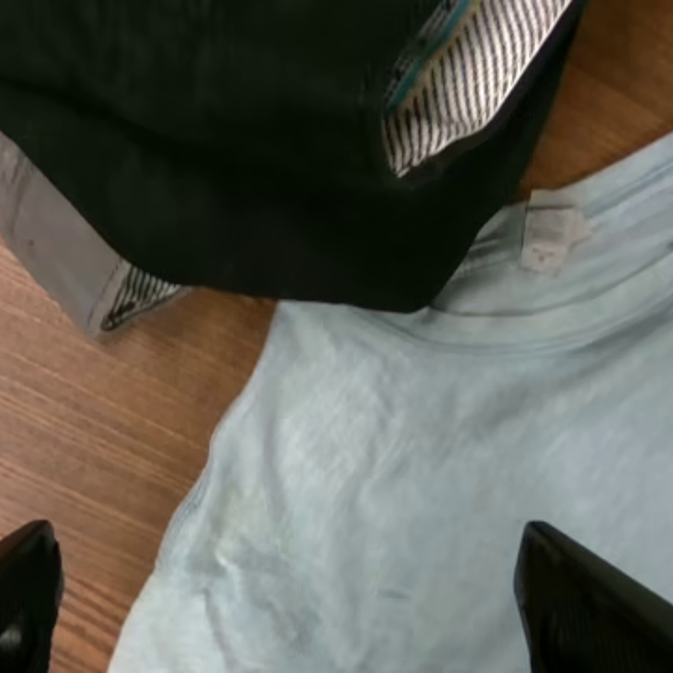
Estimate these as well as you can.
<question>Project the fingertip-to-fabric seen at (636, 400) vector onto the approach axis: how long is it?</question>
<answer>13.6 centimeters</answer>
<question>Tell me the sideways distance I'd have to cover to line up with the fabric seen at (636, 400).</question>
<answer>Right by 13.8 centimeters</answer>
